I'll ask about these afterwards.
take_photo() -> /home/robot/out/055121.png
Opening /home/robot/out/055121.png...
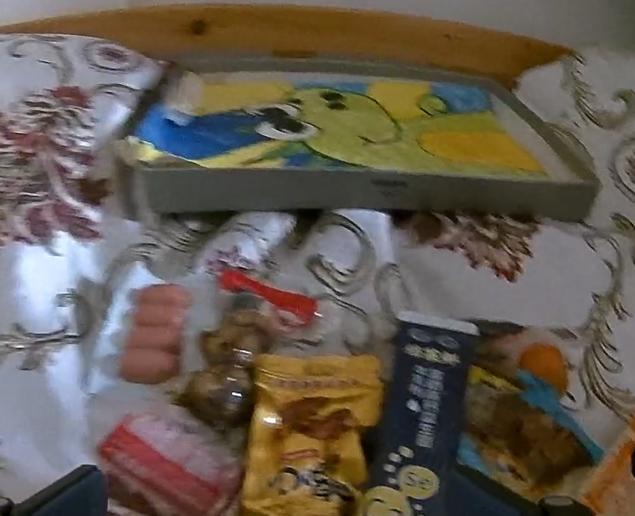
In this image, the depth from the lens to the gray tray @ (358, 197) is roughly 37 centimetres.
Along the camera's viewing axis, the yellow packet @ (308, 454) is 22 centimetres out.
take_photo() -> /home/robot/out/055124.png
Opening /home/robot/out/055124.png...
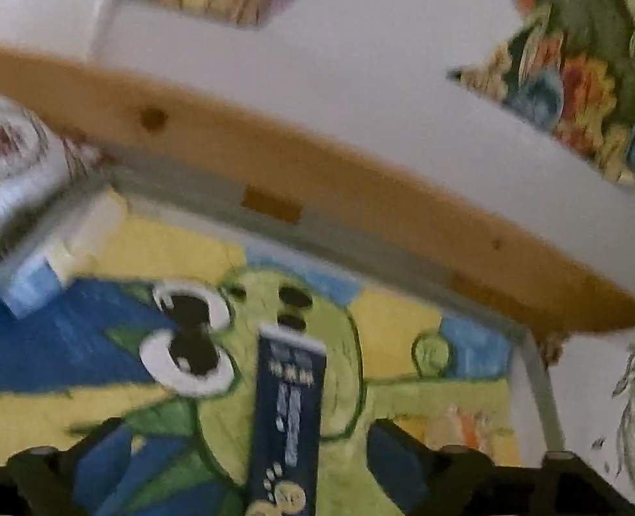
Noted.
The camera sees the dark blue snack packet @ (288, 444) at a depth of 23 centimetres.
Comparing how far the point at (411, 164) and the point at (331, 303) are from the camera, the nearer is the point at (331, 303).
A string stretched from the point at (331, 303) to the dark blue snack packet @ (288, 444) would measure 13 centimetres.
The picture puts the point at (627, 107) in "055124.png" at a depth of 39 centimetres.
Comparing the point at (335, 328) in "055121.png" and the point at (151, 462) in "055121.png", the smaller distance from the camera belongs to the point at (151, 462) in "055121.png".
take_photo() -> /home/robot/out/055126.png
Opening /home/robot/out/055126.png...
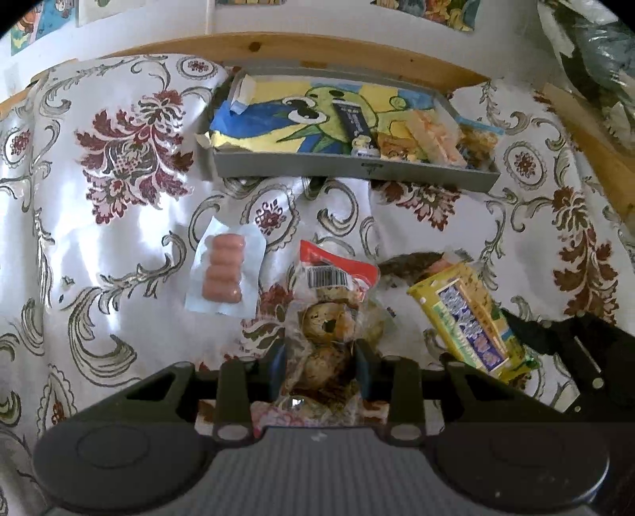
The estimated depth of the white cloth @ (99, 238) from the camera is 22 centimetres.
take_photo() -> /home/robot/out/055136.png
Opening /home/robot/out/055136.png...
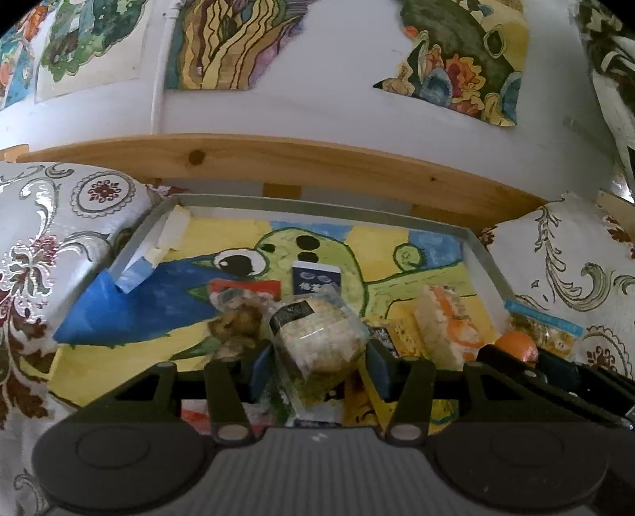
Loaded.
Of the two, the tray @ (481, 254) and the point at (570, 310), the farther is the tray @ (481, 254).
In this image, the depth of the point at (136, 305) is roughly 21 centimetres.
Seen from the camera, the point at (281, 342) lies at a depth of 14 centimetres.
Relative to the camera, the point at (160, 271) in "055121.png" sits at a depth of 34 centimetres.
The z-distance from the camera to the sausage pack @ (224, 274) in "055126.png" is 25 centimetres.
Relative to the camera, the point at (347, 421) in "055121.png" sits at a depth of 24 centimetres.
